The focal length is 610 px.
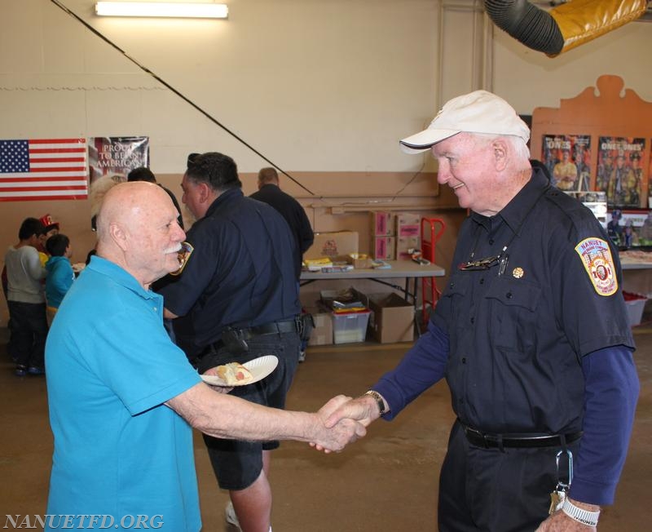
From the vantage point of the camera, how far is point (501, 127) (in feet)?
5.69

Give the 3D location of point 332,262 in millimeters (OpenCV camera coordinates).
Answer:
(68, -41, 6816)

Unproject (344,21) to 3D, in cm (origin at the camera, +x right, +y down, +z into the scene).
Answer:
(22, -291, 730)

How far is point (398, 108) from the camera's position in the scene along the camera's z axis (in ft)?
24.8

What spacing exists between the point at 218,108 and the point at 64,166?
74.5 inches

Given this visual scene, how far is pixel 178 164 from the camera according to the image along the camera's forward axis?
23.8ft

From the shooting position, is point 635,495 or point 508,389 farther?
point 635,495

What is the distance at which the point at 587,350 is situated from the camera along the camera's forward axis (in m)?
1.52

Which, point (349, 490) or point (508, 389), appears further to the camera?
point (349, 490)

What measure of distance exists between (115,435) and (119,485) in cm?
14

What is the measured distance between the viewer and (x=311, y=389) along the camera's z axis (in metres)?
5.25

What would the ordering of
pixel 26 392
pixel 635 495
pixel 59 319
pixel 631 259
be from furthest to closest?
pixel 631 259 → pixel 26 392 → pixel 635 495 → pixel 59 319

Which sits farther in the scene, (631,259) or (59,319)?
(631,259)

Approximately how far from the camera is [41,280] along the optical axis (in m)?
5.78

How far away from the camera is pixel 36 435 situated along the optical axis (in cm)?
436

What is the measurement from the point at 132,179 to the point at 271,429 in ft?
11.1

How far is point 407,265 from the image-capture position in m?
6.89

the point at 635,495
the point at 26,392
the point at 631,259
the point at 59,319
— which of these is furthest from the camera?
the point at 631,259

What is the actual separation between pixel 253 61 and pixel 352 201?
203cm

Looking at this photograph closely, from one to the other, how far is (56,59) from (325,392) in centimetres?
486

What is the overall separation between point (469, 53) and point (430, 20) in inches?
24.5

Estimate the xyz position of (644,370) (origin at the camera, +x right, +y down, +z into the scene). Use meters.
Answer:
(2.97, 0.98, 5.71)

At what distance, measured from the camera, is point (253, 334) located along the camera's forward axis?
2.81 meters
